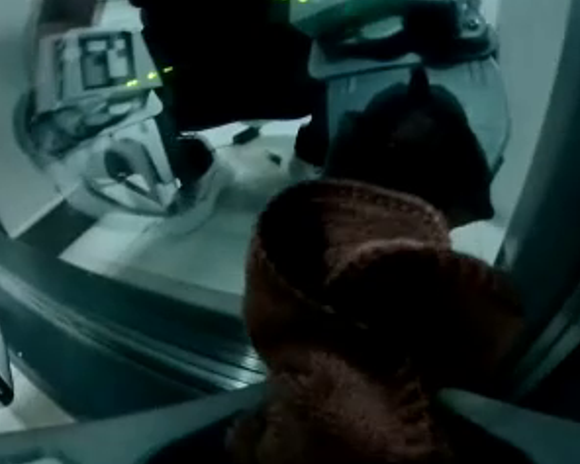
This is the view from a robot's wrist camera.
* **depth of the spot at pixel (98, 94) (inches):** 10.5
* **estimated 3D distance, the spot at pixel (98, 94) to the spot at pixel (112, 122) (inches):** 1.2
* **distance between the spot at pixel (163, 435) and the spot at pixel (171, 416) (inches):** 0.4
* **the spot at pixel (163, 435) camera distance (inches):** 2.9
